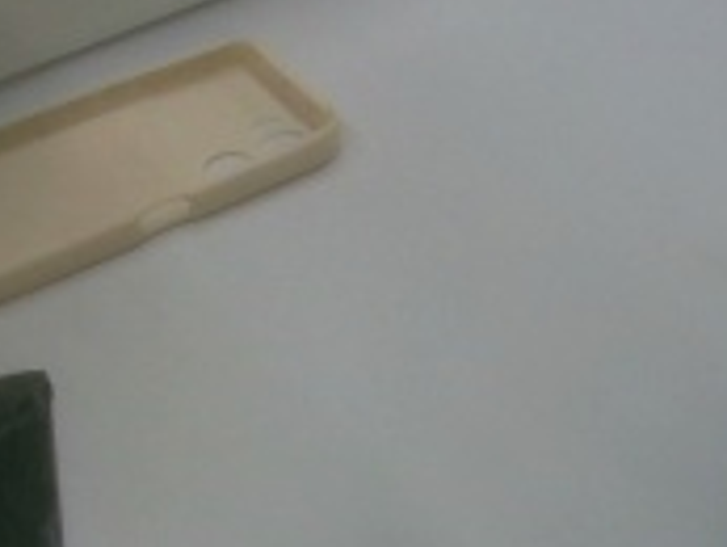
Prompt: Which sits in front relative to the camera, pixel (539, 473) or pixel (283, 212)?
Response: Pixel (539, 473).

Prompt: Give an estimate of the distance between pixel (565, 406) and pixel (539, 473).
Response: 0.9 inches.

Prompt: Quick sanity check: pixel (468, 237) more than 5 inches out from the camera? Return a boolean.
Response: True

